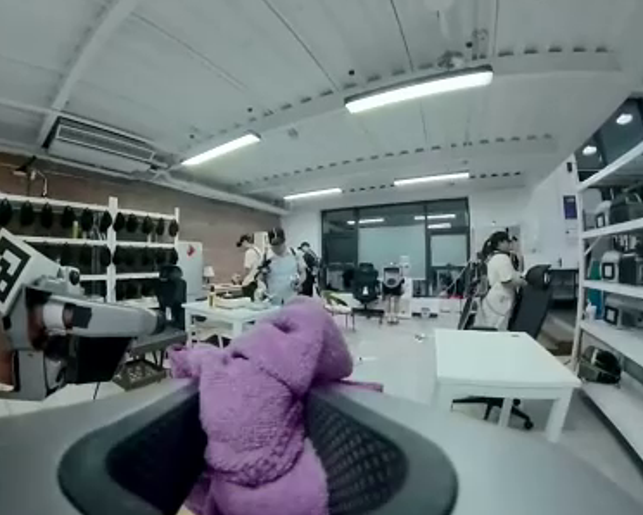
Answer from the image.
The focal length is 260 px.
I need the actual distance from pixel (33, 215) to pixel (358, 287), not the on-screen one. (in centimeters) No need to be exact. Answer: ~576 centimeters
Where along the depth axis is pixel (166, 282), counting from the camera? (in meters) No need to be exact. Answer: 2.73 meters from the camera.
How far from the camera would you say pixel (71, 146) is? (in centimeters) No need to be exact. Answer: 199 centimeters or so.
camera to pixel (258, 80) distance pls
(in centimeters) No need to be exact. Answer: 213 centimeters from the camera.
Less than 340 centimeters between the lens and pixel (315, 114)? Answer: yep
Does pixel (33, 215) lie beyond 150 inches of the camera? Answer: nope
